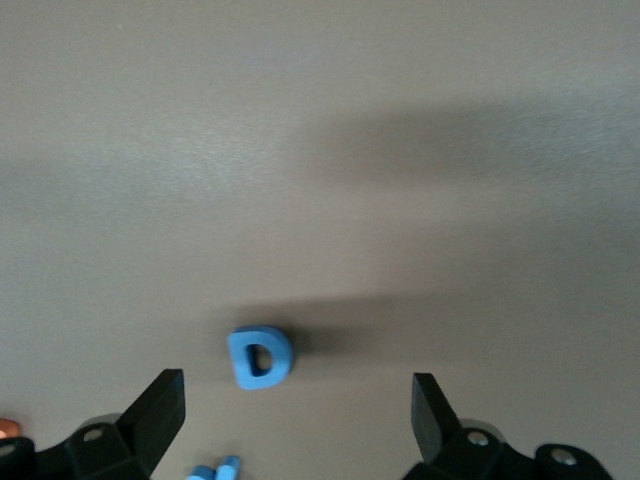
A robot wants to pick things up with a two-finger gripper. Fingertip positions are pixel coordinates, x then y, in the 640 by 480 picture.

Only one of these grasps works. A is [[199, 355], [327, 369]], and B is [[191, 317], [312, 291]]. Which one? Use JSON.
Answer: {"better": "A", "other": "misses"}

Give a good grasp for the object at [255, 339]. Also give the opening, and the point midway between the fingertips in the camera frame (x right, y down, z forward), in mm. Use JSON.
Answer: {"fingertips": [[215, 354], [313, 351]], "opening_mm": 51, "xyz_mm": [-30, 56, 197]}

